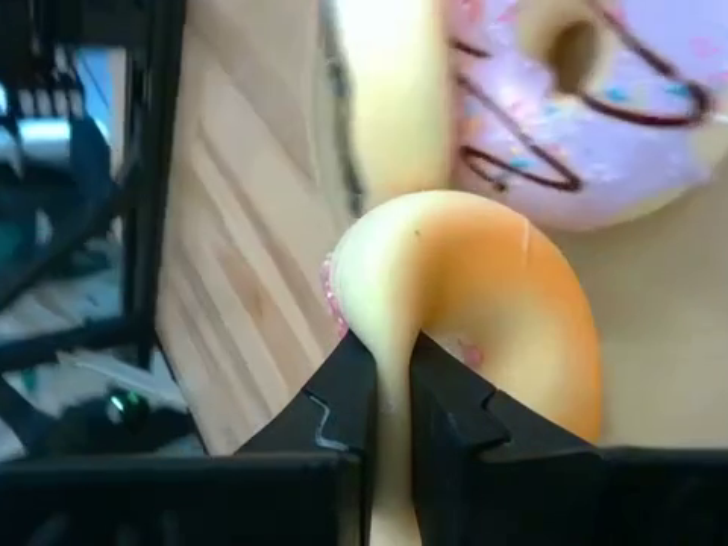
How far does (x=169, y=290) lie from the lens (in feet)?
1.718

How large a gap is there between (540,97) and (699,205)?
4.7 cm

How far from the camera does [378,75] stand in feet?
0.392

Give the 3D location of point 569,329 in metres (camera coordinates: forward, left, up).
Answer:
(0.119, -0.049, -0.014)

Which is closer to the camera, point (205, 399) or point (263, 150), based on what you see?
point (263, 150)

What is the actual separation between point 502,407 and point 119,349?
1.918 ft

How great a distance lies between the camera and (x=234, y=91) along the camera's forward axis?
0.310 metres

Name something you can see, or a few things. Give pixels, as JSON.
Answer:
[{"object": "lilac donut", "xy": [605, 91]}]

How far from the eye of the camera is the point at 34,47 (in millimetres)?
318

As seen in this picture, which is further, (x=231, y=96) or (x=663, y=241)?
(x=231, y=96)

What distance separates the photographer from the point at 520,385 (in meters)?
0.116

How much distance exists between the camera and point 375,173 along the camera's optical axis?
12.5cm

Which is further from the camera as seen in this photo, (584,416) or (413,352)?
(584,416)

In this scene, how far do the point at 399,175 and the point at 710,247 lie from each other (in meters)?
0.078

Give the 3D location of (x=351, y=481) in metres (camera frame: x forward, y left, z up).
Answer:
(0.034, 0.001, -0.014)

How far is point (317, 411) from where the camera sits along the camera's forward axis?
68 mm

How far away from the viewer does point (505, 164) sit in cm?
12.8

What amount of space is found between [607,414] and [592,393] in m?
0.036
